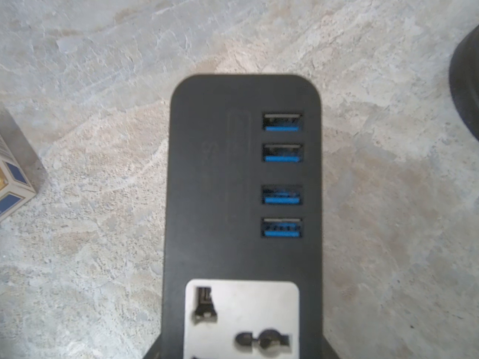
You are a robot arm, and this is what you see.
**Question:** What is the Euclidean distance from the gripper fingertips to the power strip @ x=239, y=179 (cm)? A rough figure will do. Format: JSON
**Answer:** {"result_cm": 6}

